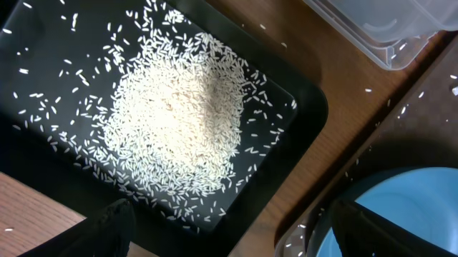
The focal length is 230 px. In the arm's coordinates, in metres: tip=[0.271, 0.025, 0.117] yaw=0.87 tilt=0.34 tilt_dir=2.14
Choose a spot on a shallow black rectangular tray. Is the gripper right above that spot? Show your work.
Shallow black rectangular tray: pixel (43, 43)
Spot straight below the gripper: (215, 147)
Gap right in the image ≈ -0.145 m
Gap up in the image ≈ 0.090 m
Image right, in the arm's axes = (cos(yaw), sin(yaw)) = (cos(0.87), sin(0.87)) = (0.645, 0.764)
Image up, in the arm's axes = (-sin(yaw), cos(yaw)) = (-0.764, 0.645)
Move = gap right * image right + gap up * image up = -0.145 * (0.645, 0.764) + 0.090 * (-0.764, 0.645) = (-0.162, -0.053) m
New position = tip + move = (0.271, 0.025) + (-0.162, -0.053) = (0.109, -0.028) m
Distance to move = sqrt((-0.162)^2 + (-0.053)^2) = 0.170 m
Lined up (within 0.02 m)? 0.170 >= 0.02, so no
